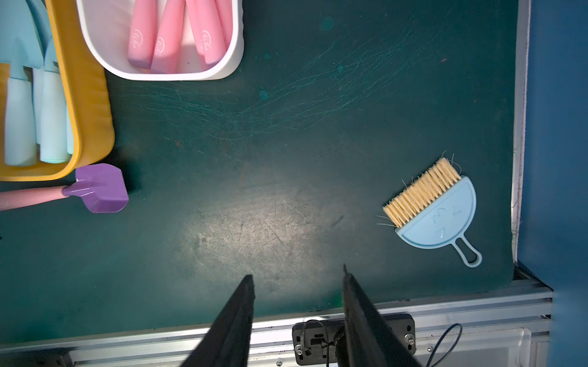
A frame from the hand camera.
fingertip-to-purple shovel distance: 35 centimeters
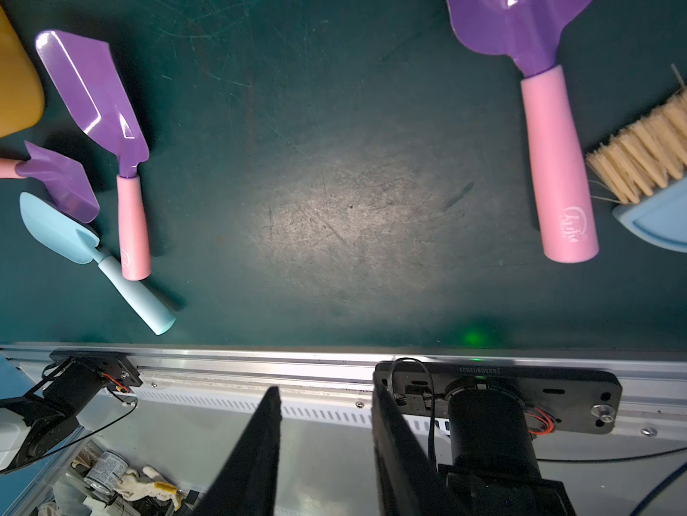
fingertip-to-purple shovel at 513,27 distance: 18 centimeters
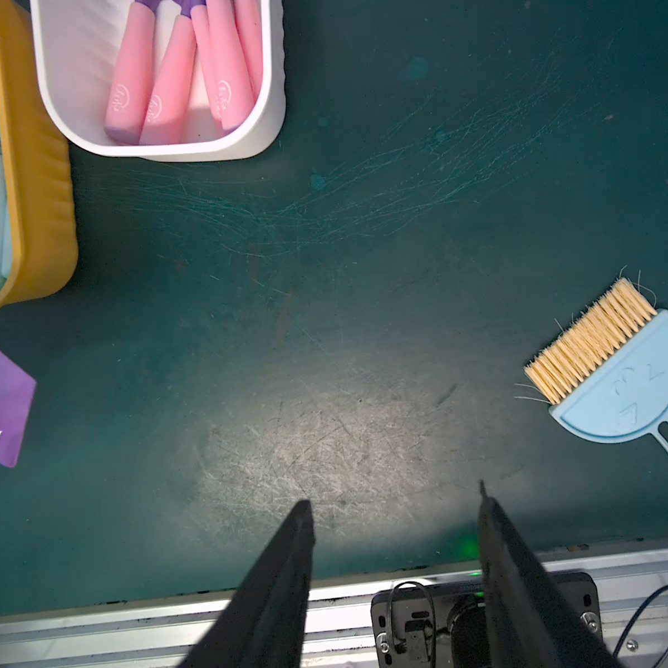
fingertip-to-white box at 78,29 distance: 39 centimeters
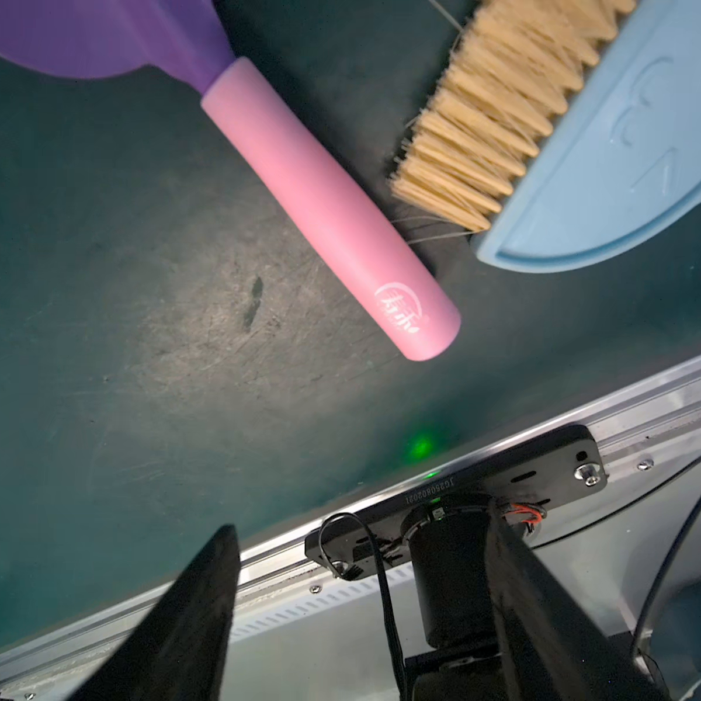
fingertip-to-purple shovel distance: 14 centimeters
